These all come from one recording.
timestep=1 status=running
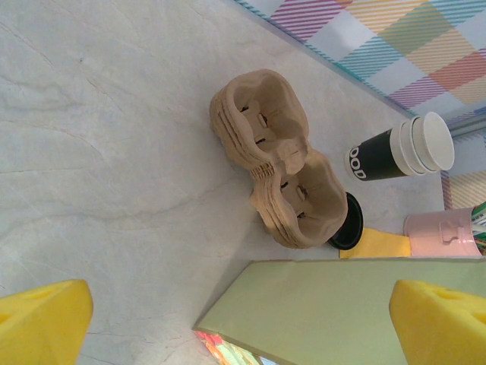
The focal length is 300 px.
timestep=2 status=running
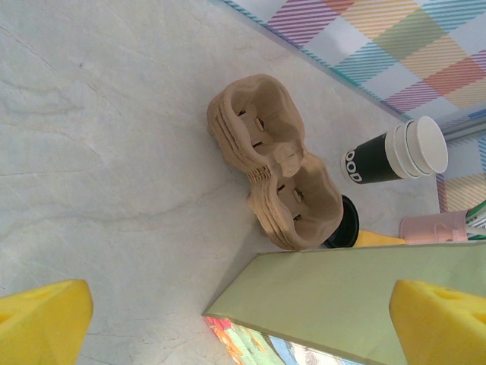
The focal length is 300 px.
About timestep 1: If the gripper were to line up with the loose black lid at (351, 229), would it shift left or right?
right
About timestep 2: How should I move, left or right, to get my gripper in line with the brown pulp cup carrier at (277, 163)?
right
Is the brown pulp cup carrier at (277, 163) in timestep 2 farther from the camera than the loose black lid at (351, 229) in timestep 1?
no
